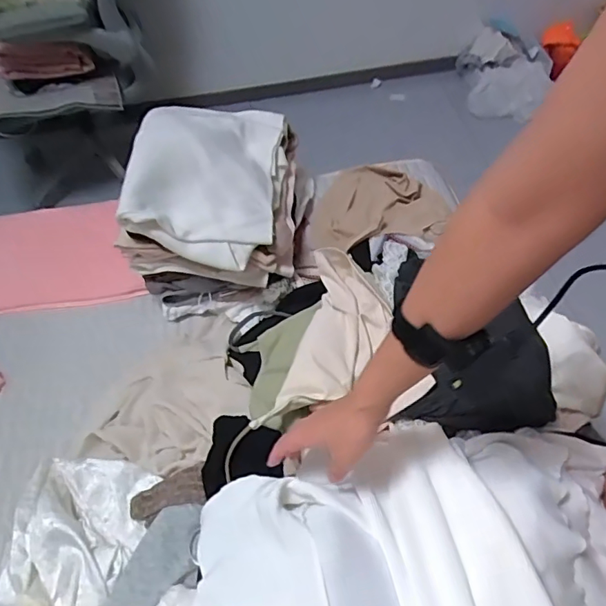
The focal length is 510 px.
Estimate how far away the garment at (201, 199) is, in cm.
87.0
